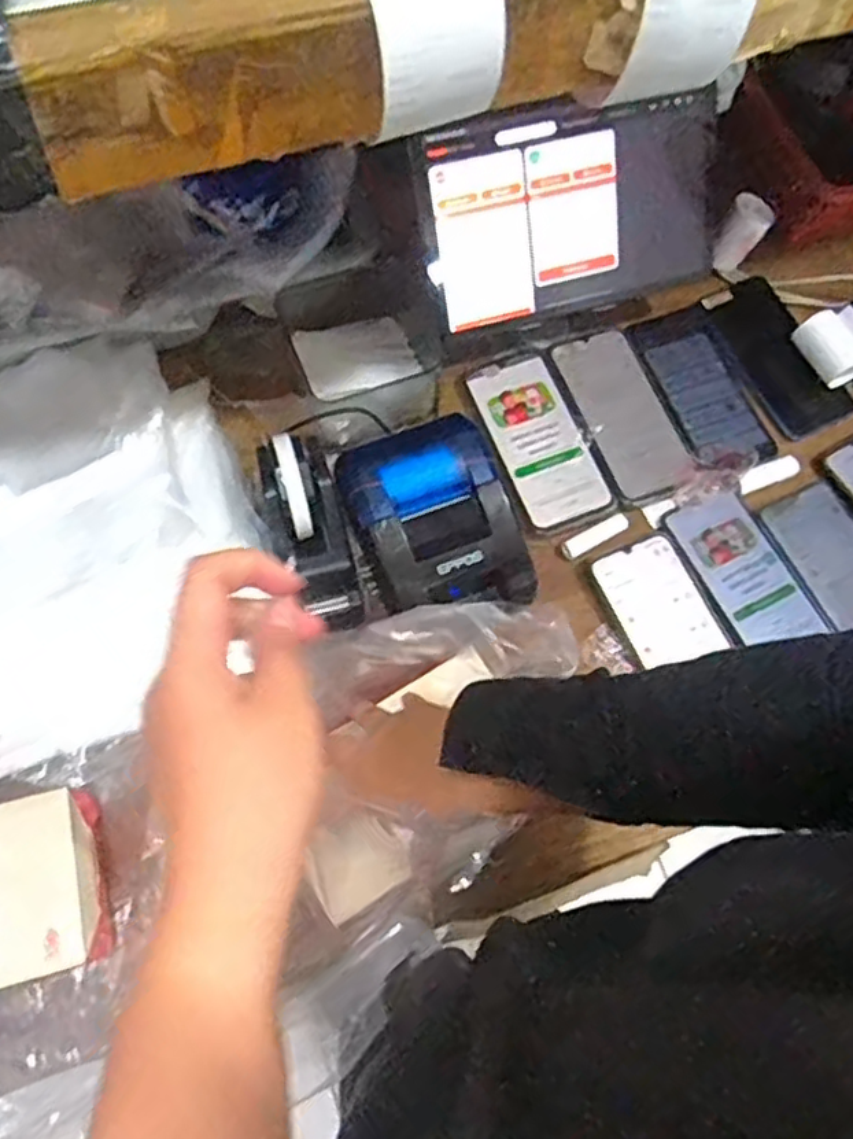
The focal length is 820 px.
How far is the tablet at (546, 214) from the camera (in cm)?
66.2
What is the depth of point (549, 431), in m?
0.700
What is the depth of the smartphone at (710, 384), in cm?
73.3
